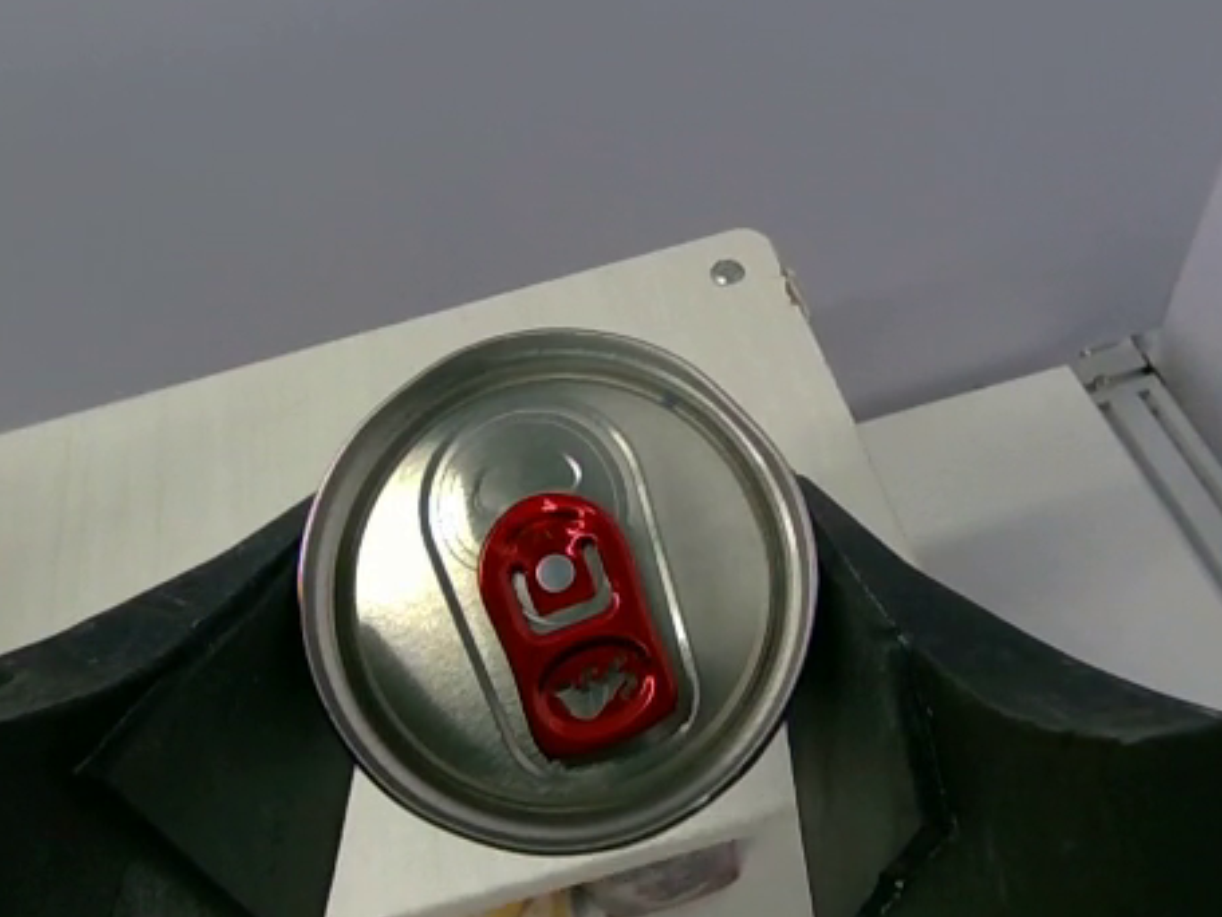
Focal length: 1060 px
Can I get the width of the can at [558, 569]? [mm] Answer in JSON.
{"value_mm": 52}
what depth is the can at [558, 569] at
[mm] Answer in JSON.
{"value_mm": 106}
